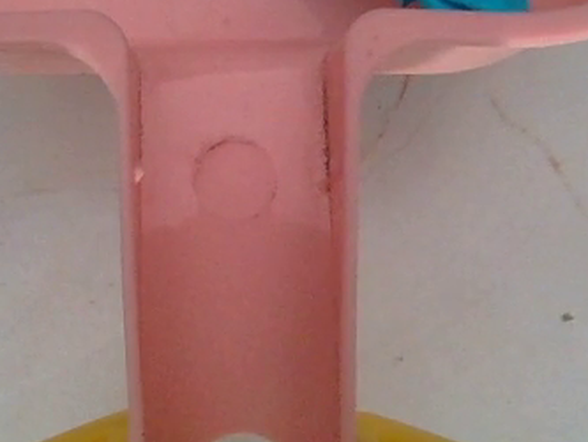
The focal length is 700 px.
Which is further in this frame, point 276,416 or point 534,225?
point 534,225

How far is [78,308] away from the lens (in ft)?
0.45

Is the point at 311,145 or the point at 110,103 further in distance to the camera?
the point at 110,103

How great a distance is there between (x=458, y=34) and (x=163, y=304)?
0.04m

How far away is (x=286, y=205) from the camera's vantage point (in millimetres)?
82

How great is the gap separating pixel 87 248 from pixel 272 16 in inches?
2.35

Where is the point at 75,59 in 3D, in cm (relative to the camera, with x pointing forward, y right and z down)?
(7.6, -2.5, -1.8)

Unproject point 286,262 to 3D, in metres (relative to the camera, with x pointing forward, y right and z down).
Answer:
(0.082, -0.001, 0.005)

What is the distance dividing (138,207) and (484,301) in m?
0.09

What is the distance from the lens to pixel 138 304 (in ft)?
0.25

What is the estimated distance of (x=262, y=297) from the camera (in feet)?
0.27

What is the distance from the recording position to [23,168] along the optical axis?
13.8cm

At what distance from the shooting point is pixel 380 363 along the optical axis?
139 millimetres

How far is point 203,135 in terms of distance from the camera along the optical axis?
81 millimetres

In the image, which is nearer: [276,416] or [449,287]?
[276,416]

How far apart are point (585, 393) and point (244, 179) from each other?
9.5 cm

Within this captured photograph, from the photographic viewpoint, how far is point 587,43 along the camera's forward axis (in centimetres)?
15.0

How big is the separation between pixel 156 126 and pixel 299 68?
0.02 m

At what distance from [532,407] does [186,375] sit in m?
0.09

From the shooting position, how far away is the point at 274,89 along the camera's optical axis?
0.08 m

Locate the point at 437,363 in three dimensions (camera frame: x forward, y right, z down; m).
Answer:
(0.140, 0.028, 0.028)
